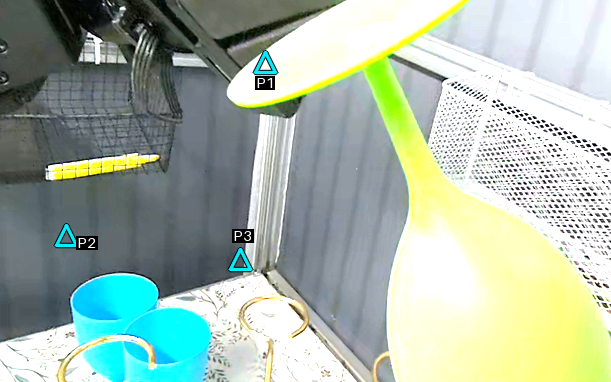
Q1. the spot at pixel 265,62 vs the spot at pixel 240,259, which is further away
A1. The spot at pixel 240,259 sits farther back.

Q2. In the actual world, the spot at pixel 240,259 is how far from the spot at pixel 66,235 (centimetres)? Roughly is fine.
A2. Looks like 30 cm.

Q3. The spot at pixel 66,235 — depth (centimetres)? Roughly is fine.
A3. It's about 80 cm away.

